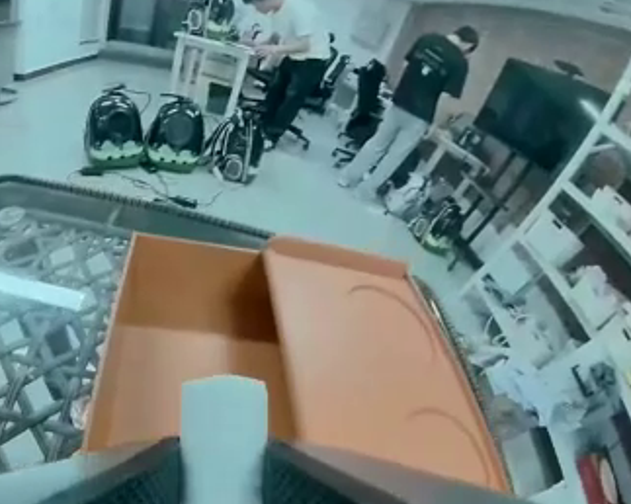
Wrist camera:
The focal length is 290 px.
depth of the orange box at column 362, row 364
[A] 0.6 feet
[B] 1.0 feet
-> A
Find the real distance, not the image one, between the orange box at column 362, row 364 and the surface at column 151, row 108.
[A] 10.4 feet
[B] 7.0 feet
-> A
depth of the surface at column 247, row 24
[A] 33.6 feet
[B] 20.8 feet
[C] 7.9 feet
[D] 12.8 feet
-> D
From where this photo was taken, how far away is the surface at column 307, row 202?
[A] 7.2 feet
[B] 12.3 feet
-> A
